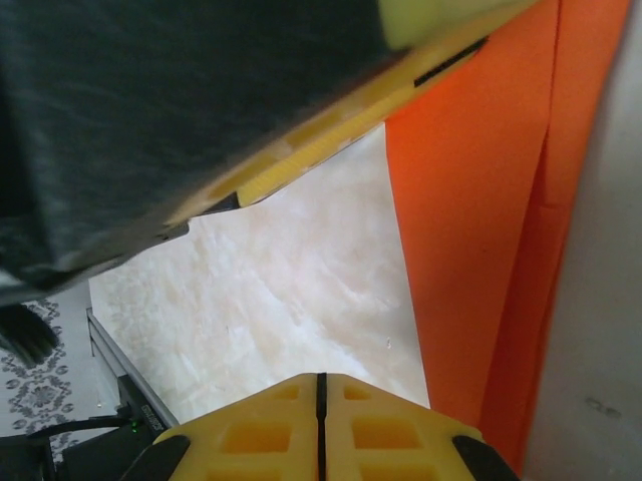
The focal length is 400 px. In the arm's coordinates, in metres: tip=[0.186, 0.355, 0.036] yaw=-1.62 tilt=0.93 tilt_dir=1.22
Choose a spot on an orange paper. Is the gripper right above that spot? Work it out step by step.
Orange paper: pixel (487, 150)
Going straight down, the gripper lands at: (397, 360)
Offset right in the image ≈ 0.021 m
Offset up in the image ≈ 0.056 m
Image right, in the arm's axes = (cos(yaw), sin(yaw)) = (cos(-1.62), sin(-1.62)) = (-0.049, -0.999)
Image up, in the arm's axes = (-sin(yaw), cos(yaw)) = (0.999, -0.049)
Move = offset right × image right + offset up × image up = 0.021 × (-0.049, -0.999) + 0.056 × (0.999, -0.049) = (0.055, -0.024) m
Goal = tip + move = (0.186, 0.355) + (0.055, -0.024) = (0.241, 0.331) m
Distance to move = √(0.055² + (-0.024)²) = 0.060 m
Lined up (within 0.02 m)? 0.060 ≥ 0.02, so no
